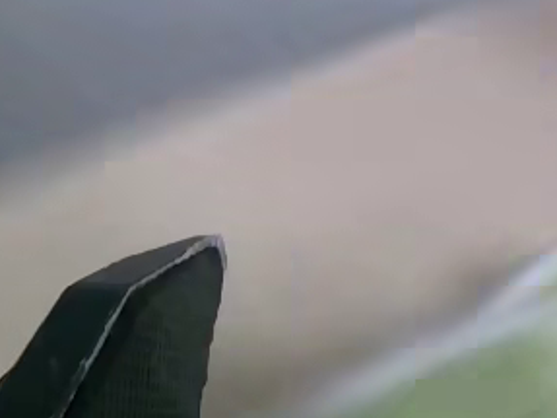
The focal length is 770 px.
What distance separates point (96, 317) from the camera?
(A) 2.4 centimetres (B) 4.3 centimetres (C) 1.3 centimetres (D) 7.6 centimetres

(D)

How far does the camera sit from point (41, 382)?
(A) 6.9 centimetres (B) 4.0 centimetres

(A)

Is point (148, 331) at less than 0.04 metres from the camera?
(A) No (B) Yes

(A)

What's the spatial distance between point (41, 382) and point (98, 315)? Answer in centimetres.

0.9 centimetres

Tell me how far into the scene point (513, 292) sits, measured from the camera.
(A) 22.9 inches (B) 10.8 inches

(B)

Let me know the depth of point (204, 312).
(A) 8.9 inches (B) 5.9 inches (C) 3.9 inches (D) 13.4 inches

(C)

